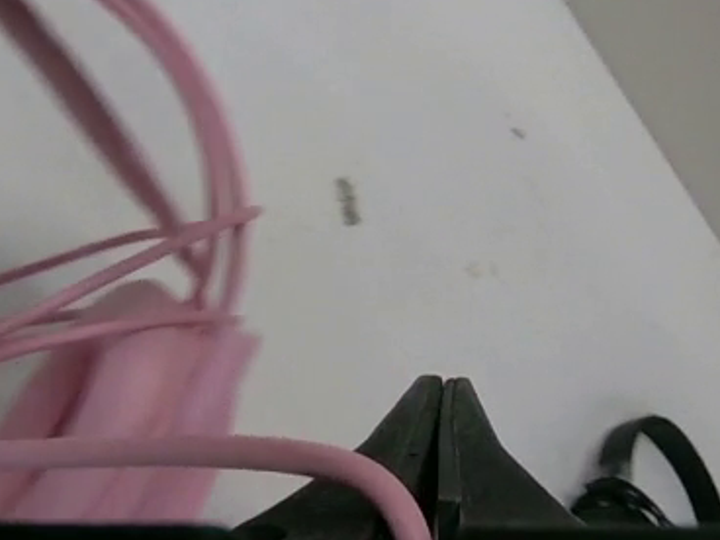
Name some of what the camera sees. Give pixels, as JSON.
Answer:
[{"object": "earcup", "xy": [124, 370]}, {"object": "cable", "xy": [124, 454]}]

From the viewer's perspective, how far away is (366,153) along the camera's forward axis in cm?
50.1

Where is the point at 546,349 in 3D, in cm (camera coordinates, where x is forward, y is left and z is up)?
(52.7, -13.1, -5.6)

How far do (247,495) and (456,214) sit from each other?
0.232 metres

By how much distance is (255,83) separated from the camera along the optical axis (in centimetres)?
47.6

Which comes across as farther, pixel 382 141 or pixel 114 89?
pixel 382 141

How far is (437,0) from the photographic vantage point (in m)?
0.575

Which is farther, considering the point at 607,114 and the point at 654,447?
the point at 607,114

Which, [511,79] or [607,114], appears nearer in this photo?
[511,79]

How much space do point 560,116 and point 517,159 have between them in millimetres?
71

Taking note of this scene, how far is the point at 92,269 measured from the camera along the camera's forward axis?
39.8 centimetres

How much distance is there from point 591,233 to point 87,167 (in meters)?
0.361

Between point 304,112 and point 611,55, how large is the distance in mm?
308

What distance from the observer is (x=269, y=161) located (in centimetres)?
46.4

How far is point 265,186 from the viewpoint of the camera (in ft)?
1.505

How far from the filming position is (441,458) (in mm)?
98

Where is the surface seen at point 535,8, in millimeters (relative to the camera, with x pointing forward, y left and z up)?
(628, -146, 217)

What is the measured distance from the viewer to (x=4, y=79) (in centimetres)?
40.7
